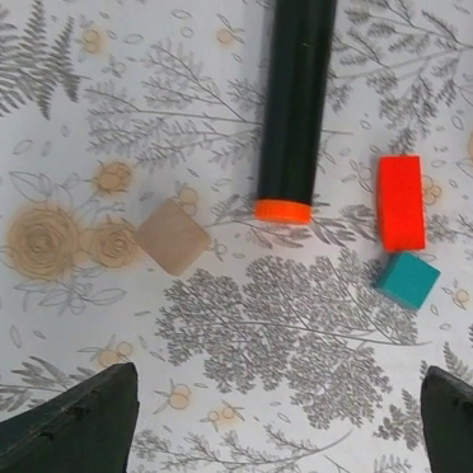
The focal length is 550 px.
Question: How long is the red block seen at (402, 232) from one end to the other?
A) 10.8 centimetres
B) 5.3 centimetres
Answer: B

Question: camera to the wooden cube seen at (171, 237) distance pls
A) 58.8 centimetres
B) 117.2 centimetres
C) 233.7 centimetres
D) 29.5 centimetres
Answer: D

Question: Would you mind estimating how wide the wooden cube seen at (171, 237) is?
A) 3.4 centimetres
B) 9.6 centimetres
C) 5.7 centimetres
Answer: A

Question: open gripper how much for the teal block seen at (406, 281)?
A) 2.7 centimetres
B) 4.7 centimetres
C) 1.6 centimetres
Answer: A

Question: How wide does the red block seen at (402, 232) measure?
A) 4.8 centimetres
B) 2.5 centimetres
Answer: B

